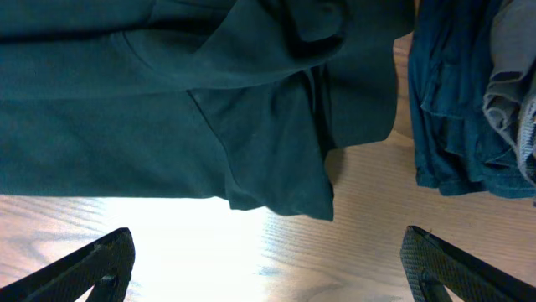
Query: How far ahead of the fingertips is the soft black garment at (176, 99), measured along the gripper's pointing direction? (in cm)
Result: Approx. 16.1cm.
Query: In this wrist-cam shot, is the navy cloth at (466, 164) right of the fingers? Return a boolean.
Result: True
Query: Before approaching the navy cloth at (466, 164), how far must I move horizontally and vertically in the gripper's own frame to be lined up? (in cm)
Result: It's 17.9cm right and 4.1cm down in the gripper's frame.
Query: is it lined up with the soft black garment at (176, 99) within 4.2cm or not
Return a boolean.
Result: False
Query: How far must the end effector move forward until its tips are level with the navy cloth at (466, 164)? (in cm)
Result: 14.4cm from the fingertips.
